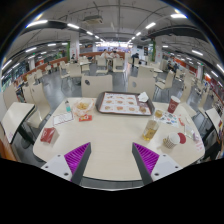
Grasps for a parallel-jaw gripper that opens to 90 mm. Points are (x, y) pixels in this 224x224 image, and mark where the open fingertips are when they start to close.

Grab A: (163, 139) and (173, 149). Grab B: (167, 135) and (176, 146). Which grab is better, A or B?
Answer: B

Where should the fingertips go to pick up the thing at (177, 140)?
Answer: [[167, 135], [176, 146]]

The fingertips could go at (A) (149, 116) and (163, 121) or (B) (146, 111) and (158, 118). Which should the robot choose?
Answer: A

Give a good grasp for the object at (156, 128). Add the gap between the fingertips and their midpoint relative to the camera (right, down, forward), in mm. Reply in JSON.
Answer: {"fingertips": [[147, 118], [163, 123]], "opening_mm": 86, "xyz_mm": [216, 47, 397]}

